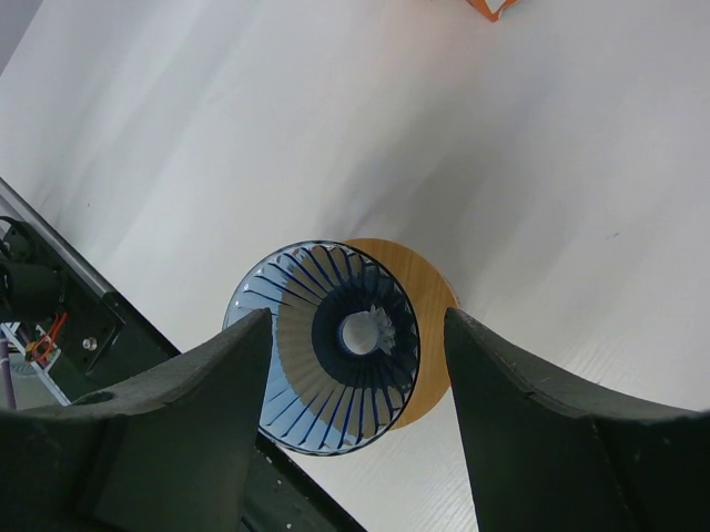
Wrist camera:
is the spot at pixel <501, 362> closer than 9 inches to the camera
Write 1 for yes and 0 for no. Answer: 1
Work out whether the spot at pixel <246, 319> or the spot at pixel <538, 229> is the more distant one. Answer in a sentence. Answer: That would be the spot at pixel <538, 229>.
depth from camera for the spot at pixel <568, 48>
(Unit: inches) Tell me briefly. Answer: About 14 inches.
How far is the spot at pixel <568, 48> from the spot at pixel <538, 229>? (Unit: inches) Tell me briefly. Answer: Around 6 inches.
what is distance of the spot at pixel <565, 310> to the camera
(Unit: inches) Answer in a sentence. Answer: I'd estimate 13 inches.
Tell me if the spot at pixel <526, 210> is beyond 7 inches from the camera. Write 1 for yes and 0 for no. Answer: 1
